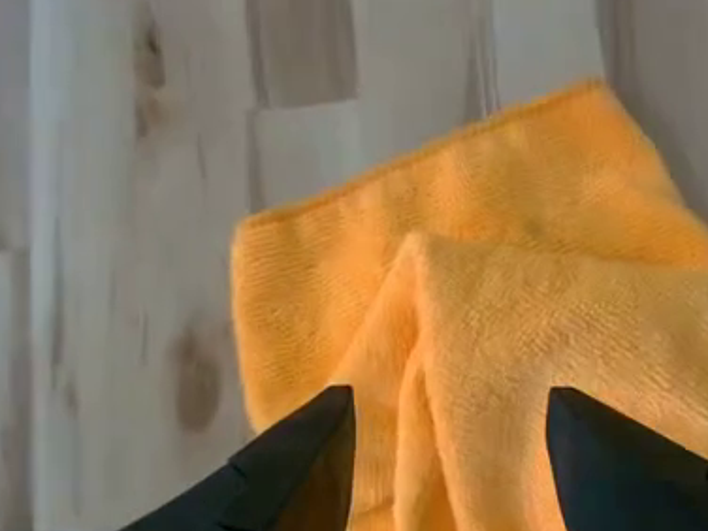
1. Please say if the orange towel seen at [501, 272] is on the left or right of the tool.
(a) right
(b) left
(a) right
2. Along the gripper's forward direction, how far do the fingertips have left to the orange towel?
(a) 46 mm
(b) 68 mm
(b) 68 mm
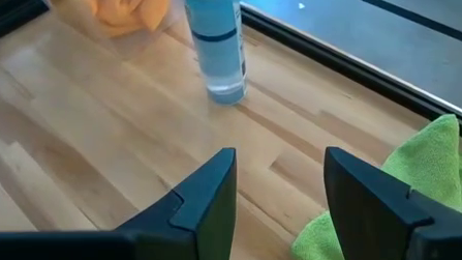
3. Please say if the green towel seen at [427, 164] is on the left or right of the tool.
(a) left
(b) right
(b) right
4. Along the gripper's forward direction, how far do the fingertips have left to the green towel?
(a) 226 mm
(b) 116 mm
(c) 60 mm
(a) 226 mm
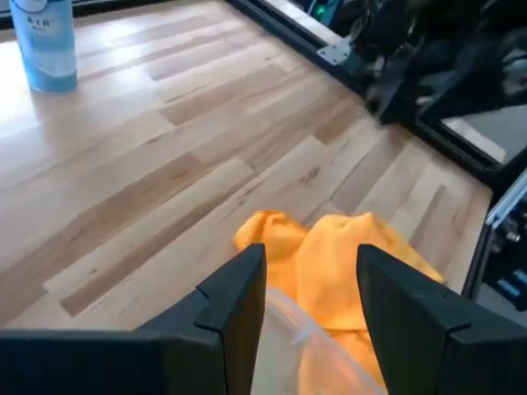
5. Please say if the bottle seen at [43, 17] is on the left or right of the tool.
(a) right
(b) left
(b) left
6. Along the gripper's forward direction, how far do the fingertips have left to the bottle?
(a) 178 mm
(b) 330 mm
(b) 330 mm
